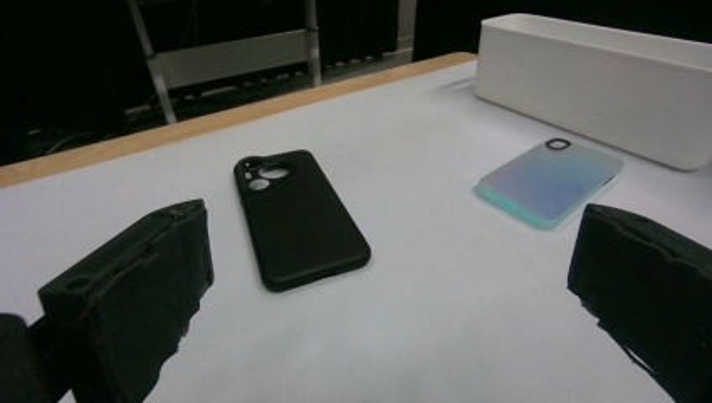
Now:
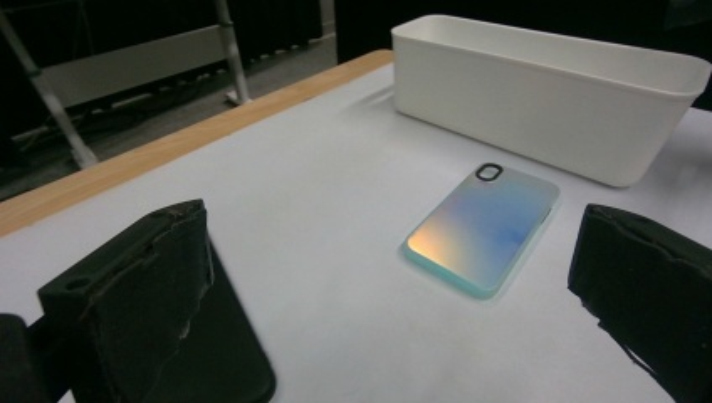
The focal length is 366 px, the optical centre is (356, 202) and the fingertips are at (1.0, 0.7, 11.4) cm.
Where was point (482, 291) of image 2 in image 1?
[544, 222]
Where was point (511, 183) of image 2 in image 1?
[578, 154]
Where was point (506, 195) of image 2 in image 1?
[572, 161]
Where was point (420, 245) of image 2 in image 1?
[491, 184]
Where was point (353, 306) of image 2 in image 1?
[431, 219]
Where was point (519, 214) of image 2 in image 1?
[583, 175]
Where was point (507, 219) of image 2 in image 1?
[572, 177]
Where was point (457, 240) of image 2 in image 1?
[524, 185]
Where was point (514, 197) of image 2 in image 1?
[580, 163]
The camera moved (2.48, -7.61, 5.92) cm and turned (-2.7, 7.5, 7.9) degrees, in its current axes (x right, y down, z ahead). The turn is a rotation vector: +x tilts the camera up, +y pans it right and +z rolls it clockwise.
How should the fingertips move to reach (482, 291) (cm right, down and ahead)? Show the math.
Same point in image 1: (544, 222)
Lens distortion: small
Corrected for the turn = (544, 222) rotated by (2.7, -7.5, -7.9) degrees = (487, 183)
Parallax in y = 183 - 291 = -108 px
Pixels from centre = 183 - 202 = -19 px
Depth = (focal length * move down - pixels from centre * move ahead) / parallax = (366 * (-7.61) - (-19) * 5.92) / (-108) = (-2785.26 - (-112.48)) / (-108) = -2672.78 / (-108) = 24.7 cm
Right of the camera = (x - centre x) * depth / focal length = (482 - 356) * 24.7 / 366 = 8.5 cm
Down from the camera = (y - centre y) * depth / focal length = (291 - 202) * 24.7 / 366 = 6.0 cm
From the fingertips = (right, down, depth) - fingertips = (8.5, 6.0, 24.7) - (1.0, 0.7, 11.4) = (7.5, 5.3, 13.3) cm
Between the fingers? no
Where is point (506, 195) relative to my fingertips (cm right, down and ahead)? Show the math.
Same point in image 1: (572, 161)
Lens distortion: small
Corrected for the turn = (572, 161) rotated by (2.7, -7.5, -7.9) degrees = (505, 122)
Parallax in y = 122 - 195 = -73 px
Pixels from centre = 122 - 202 = -80 px
Depth = (focal length * move down - pixels from centre * move ahead) / parallax = (366 * (-7.61) - (-80) * 5.92) / (-73) = (-2785.26 - (-473.6)) / (-73) = -2311.66 / (-73) = 31.7 cm
Right of the camera = (x - centre x) * depth / focal length = (506 - 356) * 31.7 / 366 = 13.0 cm
Down from the camera = (y - centre y) * depth / focal length = (195 - 202) * 31.7 / 366 = -0.6 cm
From the fingertips = (right, down, depth) - fingertips = (13.0, -0.6, 31.7) - (1.0, 0.7, 11.4) = (12.0, -1.3, 20.3) cm
Between the fingers? no
